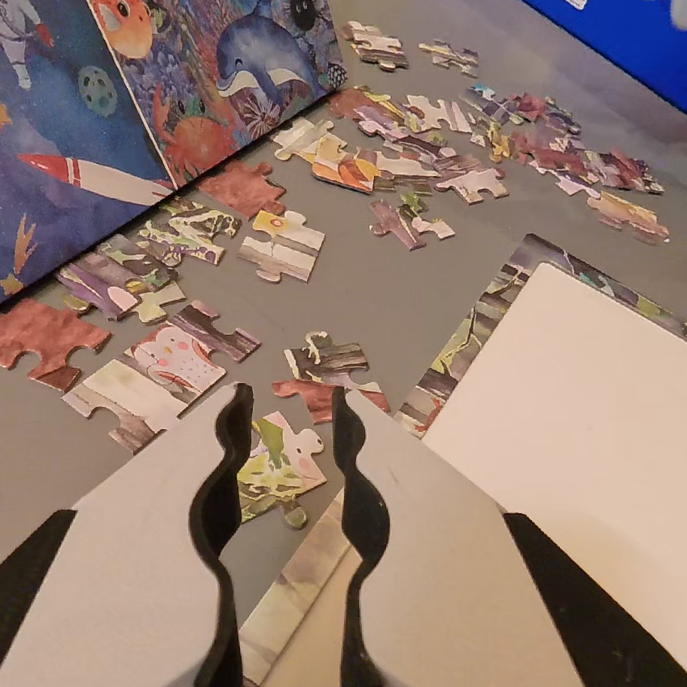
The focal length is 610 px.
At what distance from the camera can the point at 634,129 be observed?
17.89 inches

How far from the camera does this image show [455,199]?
1.107ft

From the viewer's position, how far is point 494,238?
322 millimetres

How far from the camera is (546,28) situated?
53.2cm

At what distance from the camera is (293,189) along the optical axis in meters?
0.304
